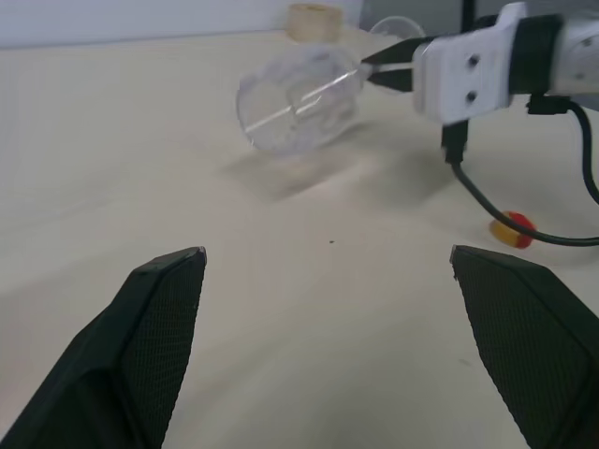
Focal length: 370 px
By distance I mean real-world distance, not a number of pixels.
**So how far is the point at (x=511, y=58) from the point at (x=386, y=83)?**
approx. 0.095 m

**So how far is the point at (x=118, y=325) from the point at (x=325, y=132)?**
approx. 0.266 m

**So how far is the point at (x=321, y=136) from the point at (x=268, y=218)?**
approx. 0.087 m

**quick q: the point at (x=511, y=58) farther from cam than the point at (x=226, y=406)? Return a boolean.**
true

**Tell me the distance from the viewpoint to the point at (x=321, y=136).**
approx. 0.307 m

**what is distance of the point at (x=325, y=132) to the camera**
approx. 0.306 m

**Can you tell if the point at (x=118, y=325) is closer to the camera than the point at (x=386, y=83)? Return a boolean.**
true

